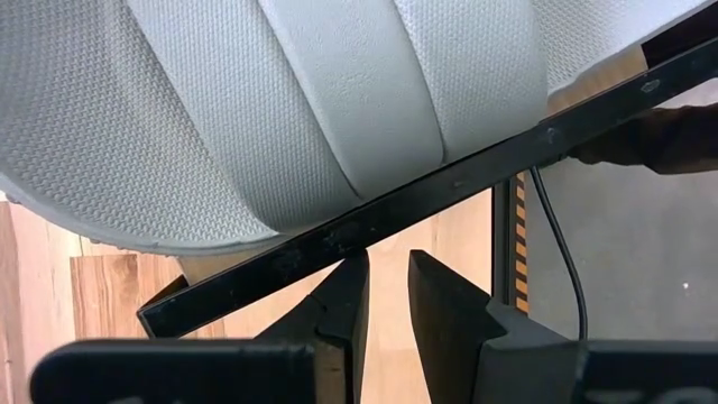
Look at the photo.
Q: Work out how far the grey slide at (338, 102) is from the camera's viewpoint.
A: 0.070 meters
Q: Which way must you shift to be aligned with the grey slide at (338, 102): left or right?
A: Left
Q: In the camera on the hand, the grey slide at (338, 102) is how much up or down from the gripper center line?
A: Up by 0.050 meters
